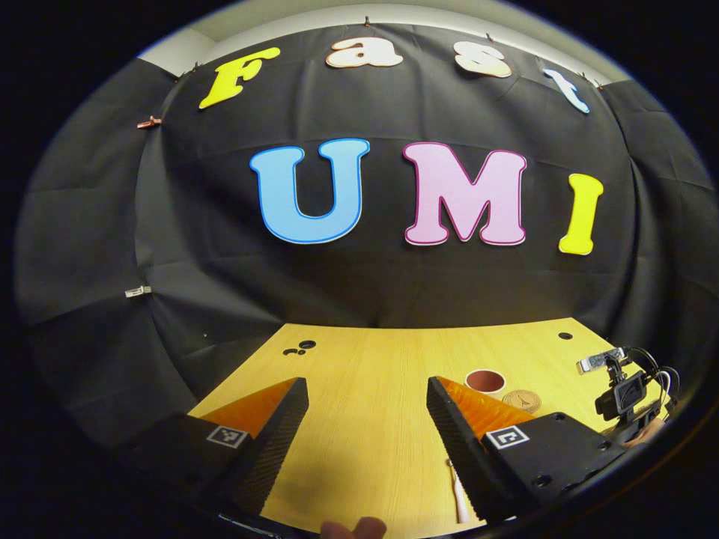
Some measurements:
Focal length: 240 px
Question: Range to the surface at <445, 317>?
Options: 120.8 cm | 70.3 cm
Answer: 70.3 cm

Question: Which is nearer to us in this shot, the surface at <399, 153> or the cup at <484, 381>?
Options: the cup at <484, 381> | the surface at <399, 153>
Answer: the cup at <484, 381>

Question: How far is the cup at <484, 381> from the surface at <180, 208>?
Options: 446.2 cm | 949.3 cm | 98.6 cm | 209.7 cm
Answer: 98.6 cm

